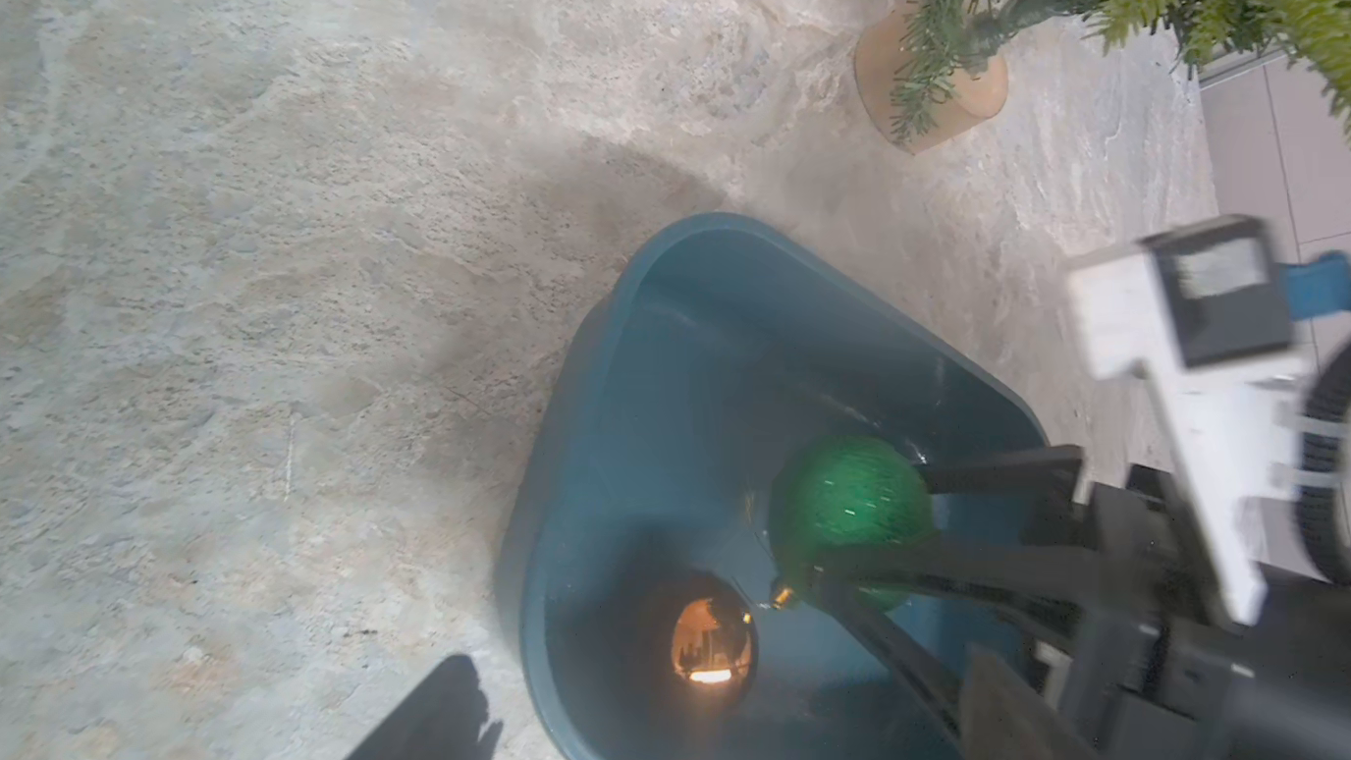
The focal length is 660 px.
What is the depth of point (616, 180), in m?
0.27
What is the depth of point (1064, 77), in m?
0.53
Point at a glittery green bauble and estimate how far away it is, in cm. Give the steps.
Position in the image: (847, 493)
Edges: (771, 541), (914, 468)
Size in pixels = sqrt((914 - 771)^2 + (541 - 468)^2) = 161 px
Real size: about 5.7 cm
Depth = focal length * real size / size in pixels = 660 * 5.7 / 161 = 23.4 cm
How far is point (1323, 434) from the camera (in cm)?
16.4
